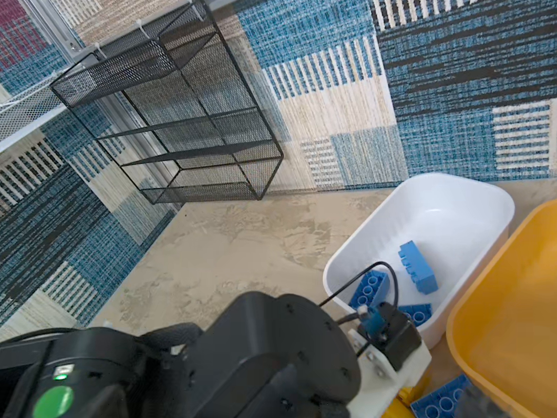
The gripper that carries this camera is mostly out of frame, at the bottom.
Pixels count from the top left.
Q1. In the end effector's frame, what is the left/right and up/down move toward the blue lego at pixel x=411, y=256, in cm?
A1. The alignment correction needed for the blue lego at pixel x=411, y=256 in the end effector's frame is 16.5 cm to the right and 18.0 cm down.

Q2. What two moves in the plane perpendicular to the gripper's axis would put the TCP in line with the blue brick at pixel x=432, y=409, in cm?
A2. To line the gripper up with the blue brick at pixel x=432, y=409 in its own frame, it should move 14.2 cm to the right and 23.6 cm down.

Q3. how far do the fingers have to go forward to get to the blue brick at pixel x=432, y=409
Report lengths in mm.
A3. The blue brick at pixel x=432, y=409 is 168 mm ahead.

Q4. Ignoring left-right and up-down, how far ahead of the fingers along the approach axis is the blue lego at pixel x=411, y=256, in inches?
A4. Roughly 13.3 in ahead of the tips.

